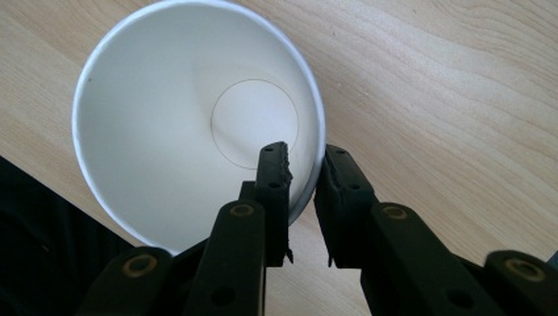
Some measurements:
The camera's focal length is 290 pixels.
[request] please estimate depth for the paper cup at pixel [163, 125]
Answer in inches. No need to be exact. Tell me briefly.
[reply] Maybe 6 inches.
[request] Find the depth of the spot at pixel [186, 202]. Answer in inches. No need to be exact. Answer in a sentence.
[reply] It's 6 inches away.
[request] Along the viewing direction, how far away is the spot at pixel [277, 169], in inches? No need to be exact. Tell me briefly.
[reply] Depth: 3 inches.
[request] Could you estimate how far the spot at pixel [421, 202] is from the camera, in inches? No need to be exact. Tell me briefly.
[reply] Roughly 8 inches from the viewpoint.
